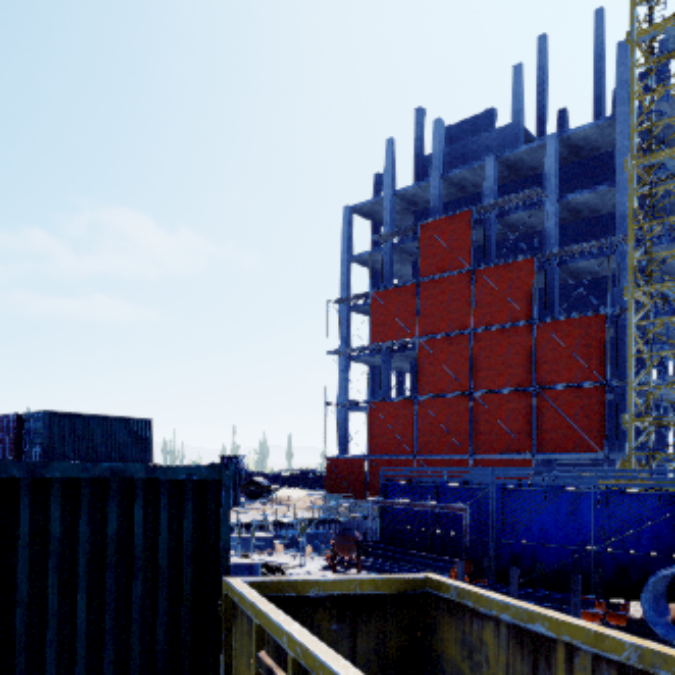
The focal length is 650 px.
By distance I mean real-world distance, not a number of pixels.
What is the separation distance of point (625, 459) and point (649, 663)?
24.9 metres

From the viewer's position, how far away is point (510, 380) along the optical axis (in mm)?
41719

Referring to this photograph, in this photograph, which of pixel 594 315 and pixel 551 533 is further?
pixel 594 315

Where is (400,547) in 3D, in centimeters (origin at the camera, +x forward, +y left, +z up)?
(1646, -160, -546)

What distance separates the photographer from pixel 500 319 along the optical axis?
42.9 metres

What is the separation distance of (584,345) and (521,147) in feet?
48.2

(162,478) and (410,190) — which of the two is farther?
(410,190)

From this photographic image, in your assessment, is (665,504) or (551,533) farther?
(551,533)

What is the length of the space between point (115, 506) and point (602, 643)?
384 cm

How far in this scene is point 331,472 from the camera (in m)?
49.0

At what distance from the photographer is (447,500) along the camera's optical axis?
15393 millimetres

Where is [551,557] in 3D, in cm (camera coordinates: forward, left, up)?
(1319, -424, -449)

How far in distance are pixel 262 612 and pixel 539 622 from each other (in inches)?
70.5

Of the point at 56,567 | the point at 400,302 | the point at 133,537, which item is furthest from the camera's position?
the point at 400,302

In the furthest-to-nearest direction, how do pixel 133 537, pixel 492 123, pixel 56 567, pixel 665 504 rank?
pixel 492 123, pixel 665 504, pixel 133 537, pixel 56 567

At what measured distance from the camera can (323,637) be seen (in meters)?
5.17

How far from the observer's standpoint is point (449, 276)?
45.8m

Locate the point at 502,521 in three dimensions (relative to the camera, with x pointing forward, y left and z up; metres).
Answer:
(13.96, -3.45, -3.97)

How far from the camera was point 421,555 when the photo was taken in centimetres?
1496

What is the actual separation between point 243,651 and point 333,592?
0.99m

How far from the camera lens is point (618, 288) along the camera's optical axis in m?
41.0

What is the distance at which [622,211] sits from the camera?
1646 inches

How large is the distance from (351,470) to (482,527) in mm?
34103
